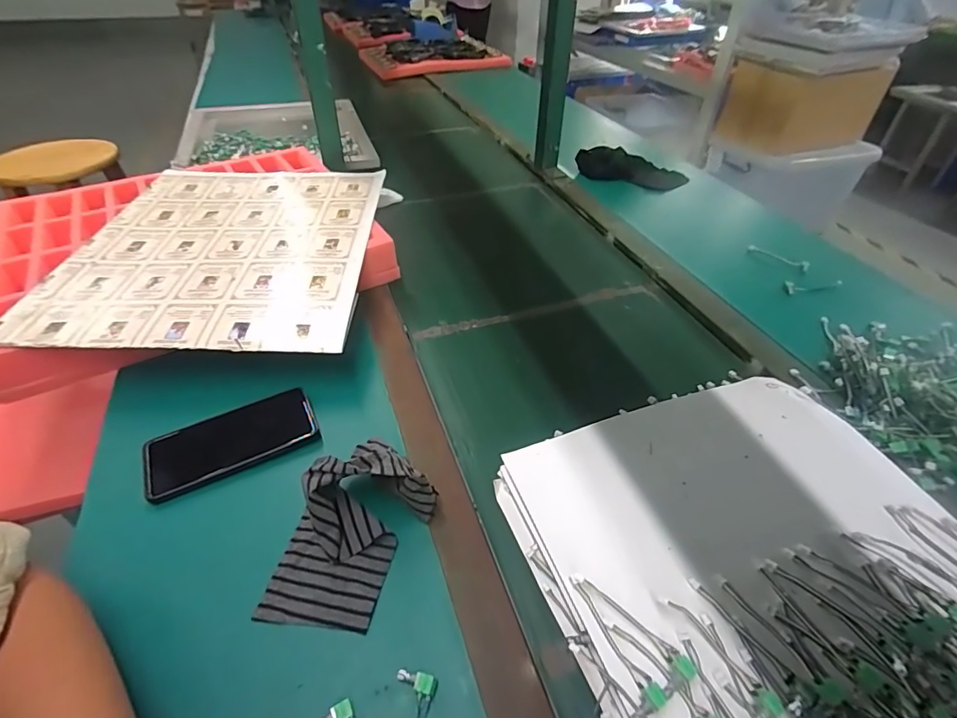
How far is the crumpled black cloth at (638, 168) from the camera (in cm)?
104.8
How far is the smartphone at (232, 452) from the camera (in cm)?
49.3
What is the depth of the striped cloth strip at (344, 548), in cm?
40.1
